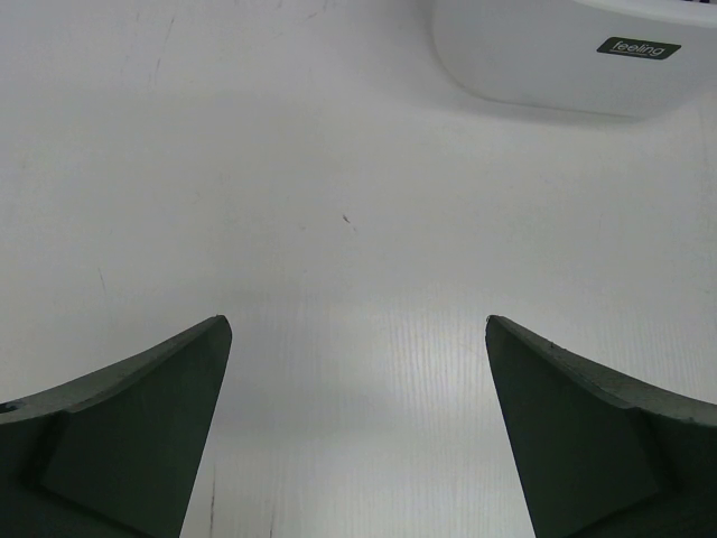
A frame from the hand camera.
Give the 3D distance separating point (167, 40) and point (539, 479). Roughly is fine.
40 centimetres.

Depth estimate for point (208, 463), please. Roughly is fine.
30 centimetres.

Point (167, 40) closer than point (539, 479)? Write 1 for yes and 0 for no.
0

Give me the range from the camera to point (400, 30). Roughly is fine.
36 centimetres.

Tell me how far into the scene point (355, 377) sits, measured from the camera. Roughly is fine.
32 centimetres.

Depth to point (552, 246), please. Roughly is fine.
34 centimetres.

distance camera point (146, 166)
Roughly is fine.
33 centimetres.

